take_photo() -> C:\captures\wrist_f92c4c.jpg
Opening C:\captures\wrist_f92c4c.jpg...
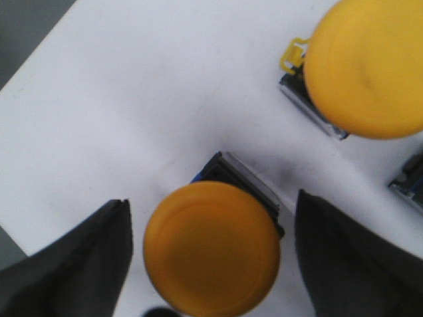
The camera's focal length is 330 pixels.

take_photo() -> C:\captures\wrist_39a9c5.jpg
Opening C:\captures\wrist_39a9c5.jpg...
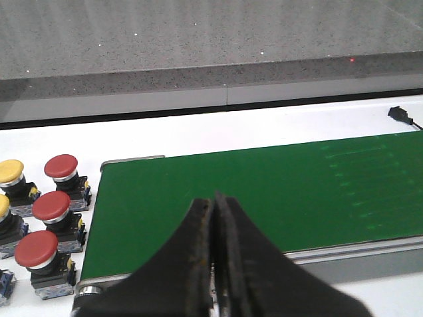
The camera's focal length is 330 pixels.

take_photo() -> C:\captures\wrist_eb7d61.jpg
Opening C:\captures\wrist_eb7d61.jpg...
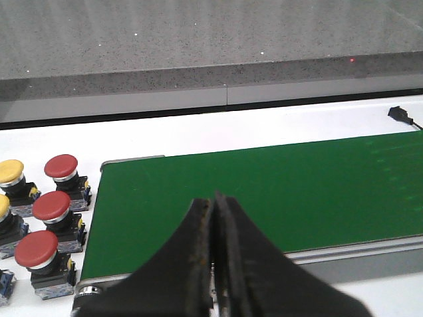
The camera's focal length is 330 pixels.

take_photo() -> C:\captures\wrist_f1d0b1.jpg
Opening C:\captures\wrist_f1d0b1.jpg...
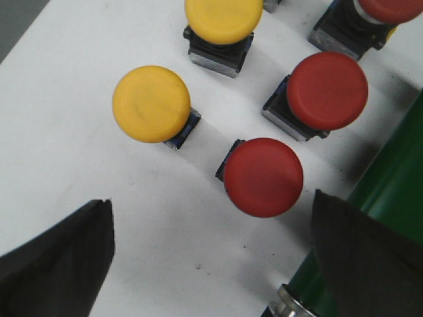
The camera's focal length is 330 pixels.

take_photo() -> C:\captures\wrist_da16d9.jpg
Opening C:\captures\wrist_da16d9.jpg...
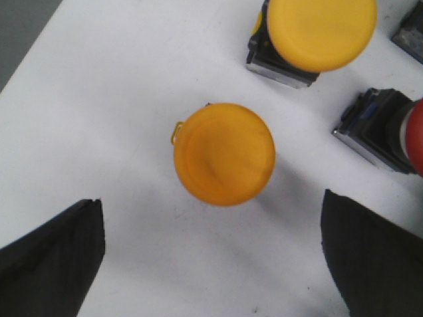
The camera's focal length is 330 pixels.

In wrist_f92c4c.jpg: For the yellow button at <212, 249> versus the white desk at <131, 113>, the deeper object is the white desk.
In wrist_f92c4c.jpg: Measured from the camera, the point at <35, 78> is 17.1 cm away.
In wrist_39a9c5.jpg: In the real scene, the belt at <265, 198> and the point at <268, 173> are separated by 4.0 cm, point to point.
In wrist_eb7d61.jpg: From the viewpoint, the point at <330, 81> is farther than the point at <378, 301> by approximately 24.1 cm.
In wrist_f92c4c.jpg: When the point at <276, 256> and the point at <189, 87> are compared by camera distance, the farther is the point at <189, 87>.
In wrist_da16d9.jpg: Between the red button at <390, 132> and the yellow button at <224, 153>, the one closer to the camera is the yellow button.
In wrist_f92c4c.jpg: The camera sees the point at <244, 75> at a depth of 15.6 cm.
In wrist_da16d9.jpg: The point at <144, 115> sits 19.1 cm from the camera.
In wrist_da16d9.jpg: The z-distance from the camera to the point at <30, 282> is 6.9 cm.
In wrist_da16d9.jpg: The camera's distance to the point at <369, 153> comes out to 17.2 cm.
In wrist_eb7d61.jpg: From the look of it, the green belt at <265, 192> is 36.2 cm from the camera.
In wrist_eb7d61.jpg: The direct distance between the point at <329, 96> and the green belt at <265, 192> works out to 32.9 cm.
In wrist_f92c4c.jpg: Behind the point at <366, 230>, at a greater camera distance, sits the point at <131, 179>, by 8.0 cm.
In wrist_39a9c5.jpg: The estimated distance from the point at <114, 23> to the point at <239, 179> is 48.7 cm.
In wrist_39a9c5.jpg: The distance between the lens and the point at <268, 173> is 38.4 cm.
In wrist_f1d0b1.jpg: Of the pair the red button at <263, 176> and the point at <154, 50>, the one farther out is the point at <154, 50>.
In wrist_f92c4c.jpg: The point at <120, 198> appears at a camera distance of 17.2 cm.
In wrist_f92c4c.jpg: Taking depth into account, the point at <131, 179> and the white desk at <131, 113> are 3.4 cm apart.
